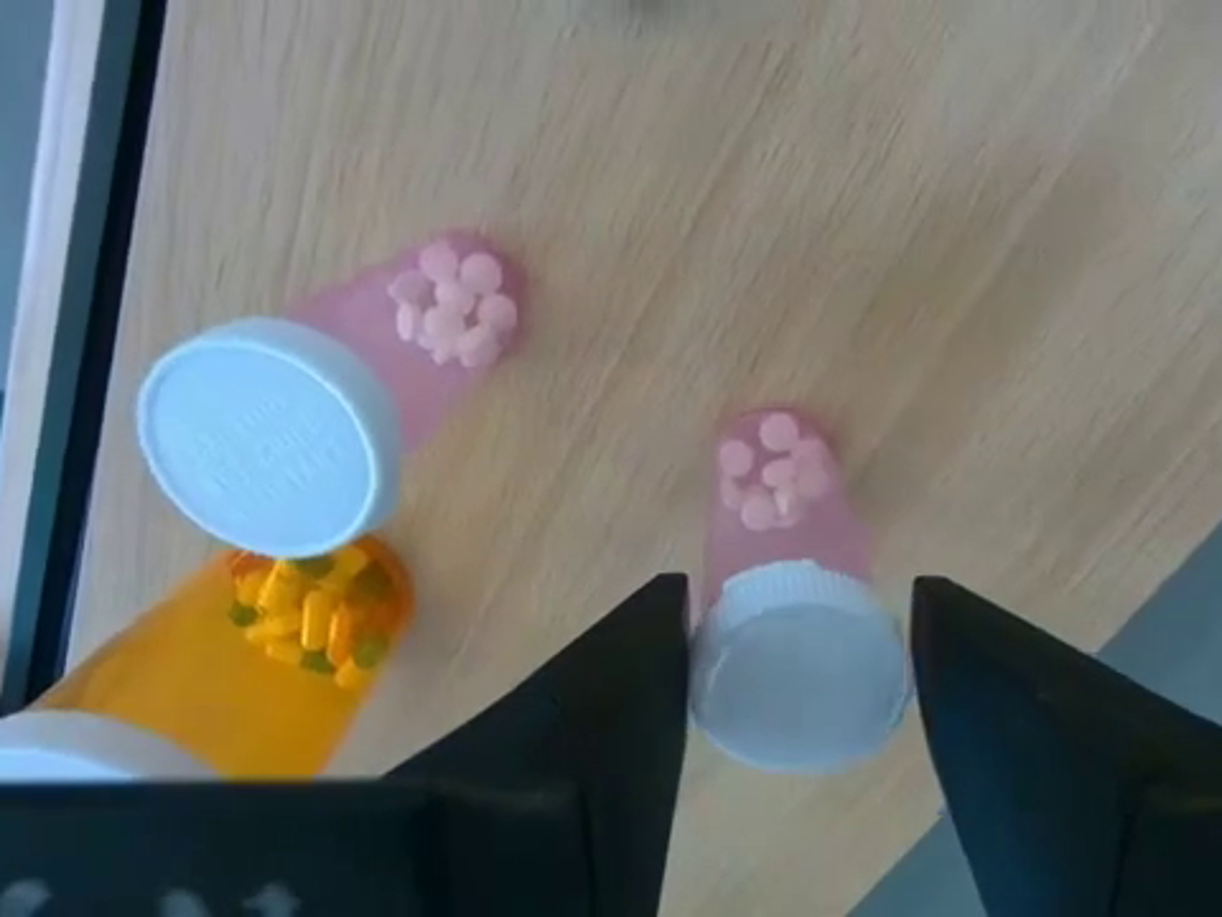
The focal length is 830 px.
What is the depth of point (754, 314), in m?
0.139
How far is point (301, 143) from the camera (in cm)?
13.1
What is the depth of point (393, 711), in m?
0.187
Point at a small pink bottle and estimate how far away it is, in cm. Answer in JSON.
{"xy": [803, 689], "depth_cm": 9.5}
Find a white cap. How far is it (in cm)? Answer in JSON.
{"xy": [271, 436], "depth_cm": 8.5}
